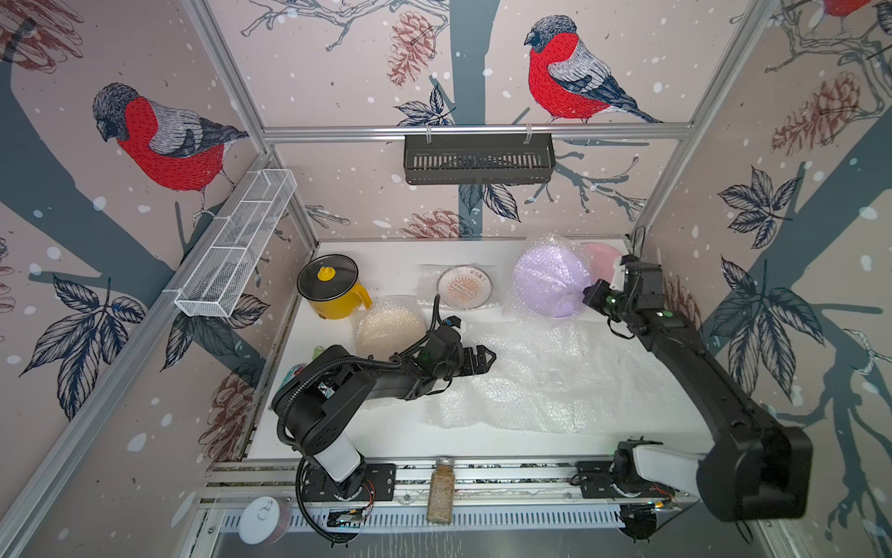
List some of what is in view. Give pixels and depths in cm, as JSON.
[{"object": "white wire mesh shelf", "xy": [215, 289], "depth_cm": 70.7}, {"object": "spice jar with granules", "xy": [442, 482], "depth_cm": 70.5}, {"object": "yellow pot with black lid", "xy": [328, 282], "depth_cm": 95.3}, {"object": "black hanging wire basket", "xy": [440, 160], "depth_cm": 108.2}]
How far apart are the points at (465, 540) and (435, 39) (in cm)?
110.5
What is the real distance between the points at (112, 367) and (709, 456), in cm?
88.9
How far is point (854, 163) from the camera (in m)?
0.54
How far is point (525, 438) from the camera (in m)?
0.81
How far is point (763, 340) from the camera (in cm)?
72.4
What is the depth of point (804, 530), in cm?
69.2
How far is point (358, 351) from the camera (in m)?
0.93
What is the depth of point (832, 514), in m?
0.62
